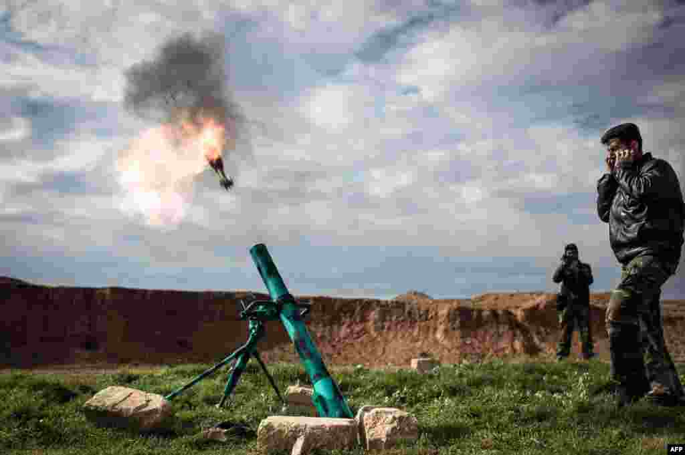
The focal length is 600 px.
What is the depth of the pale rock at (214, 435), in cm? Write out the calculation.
Endpoints: (202, 432), (227, 436)
Actual size: about 34.8 cm
Apparent size = sqrt((227 - 202)^2 + (436 - 432)^2) = 25 px
Distance = focal length * actual size / apparent size = 600 * 34.8 / 25 = 835.2 cm
